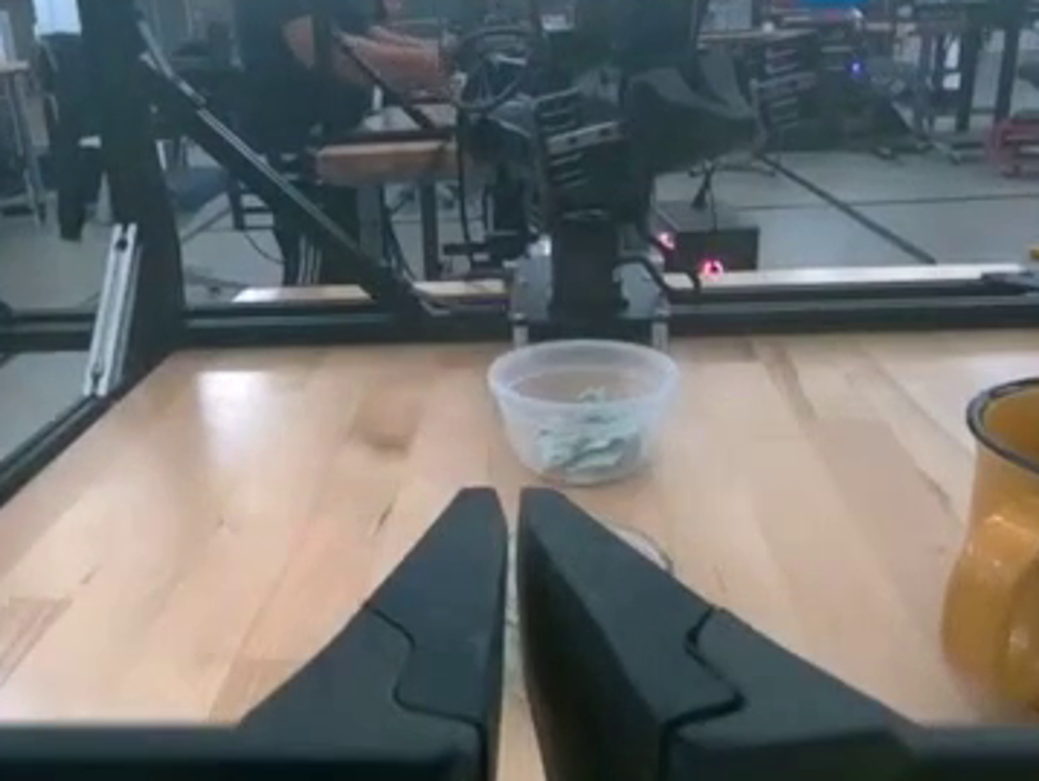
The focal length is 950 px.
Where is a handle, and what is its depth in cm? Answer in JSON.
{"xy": [1023, 544], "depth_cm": 29.1}
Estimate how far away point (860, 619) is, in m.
0.383
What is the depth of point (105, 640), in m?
0.402
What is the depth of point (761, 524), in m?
0.459
